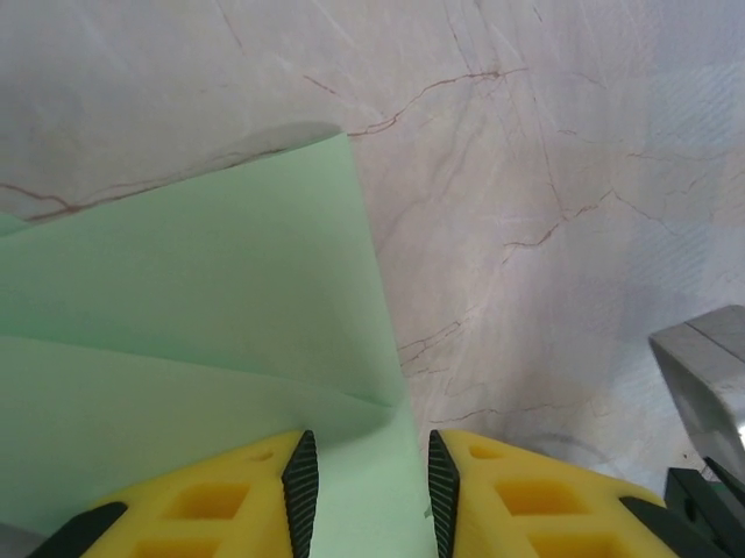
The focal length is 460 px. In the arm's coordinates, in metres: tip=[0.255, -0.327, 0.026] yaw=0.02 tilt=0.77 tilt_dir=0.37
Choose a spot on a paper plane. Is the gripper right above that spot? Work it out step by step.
Paper plane: pixel (175, 348)
Going straight down, the gripper lands at: (340, 434)
Offset right in the image ≈ -0.032 m
Offset up in the image ≈ 0.029 m
Image right, in the arm's axes = (cos(yaw), sin(yaw)) = (cos(0.02), sin(0.02)) = (1.000, 0.020)
Image up, in the arm's axes = (-sin(yaw), cos(yaw)) = (-0.020, 1.000)
Move = offset right · image right + offset up · image up = -0.032 · (1.000, 0.020) + 0.029 · (-0.020, 1.000) = (-0.033, 0.028) m
Target = tip + move = (0.255, -0.327) + (-0.033, 0.028) = (0.222, -0.299) m
Length of the move = √((-0.033)² + 0.028²) = 0.043 m
Lined up (within 0.02 m)? 0.043 ≥ 0.02, so no
